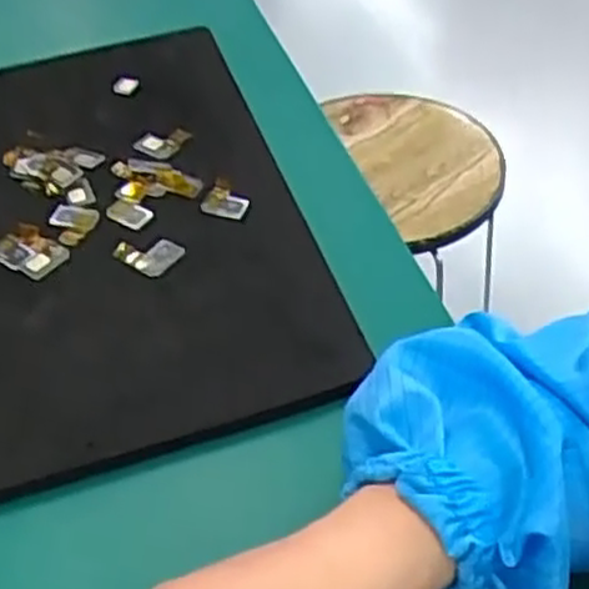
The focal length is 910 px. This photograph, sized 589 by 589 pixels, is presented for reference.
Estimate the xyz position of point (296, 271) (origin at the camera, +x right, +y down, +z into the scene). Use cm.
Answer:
(0.1, -1.3, 49.6)

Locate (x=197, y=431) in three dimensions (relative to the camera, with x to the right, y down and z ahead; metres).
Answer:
(-0.044, 0.062, 0.419)

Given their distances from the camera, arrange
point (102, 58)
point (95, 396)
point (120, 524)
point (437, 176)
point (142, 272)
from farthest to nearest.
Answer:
1. point (437, 176)
2. point (102, 58)
3. point (142, 272)
4. point (95, 396)
5. point (120, 524)

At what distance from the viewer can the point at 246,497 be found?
40.7cm

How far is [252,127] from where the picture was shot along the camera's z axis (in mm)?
595

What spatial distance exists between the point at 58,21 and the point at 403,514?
3.972 ft

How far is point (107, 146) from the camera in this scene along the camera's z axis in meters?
0.580

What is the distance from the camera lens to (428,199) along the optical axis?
101.6 centimetres

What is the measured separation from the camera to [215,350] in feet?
1.500

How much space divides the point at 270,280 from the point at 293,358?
6.1 cm

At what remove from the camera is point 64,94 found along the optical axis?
619 millimetres

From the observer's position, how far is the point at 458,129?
41.31 inches

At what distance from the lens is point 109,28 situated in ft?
4.421

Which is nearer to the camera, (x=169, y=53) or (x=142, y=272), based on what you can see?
(x=142, y=272)

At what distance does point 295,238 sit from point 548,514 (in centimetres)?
25.6

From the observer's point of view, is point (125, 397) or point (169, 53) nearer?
point (125, 397)

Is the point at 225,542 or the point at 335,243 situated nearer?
the point at 225,542

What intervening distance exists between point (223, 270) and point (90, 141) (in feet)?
0.502

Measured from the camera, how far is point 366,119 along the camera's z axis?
113.0 cm

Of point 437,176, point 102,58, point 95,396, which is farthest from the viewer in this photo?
point 437,176

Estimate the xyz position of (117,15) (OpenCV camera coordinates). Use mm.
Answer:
(-250, -397, 1304)

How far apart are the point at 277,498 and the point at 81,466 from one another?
87 mm

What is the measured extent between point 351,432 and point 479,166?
72.2 centimetres
